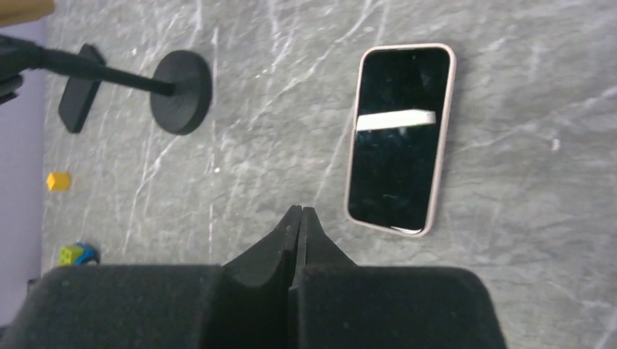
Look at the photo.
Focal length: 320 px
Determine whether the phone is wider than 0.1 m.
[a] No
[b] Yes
a

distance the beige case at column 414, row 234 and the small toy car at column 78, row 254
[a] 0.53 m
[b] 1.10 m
a

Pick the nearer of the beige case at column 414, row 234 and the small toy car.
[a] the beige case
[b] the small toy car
a

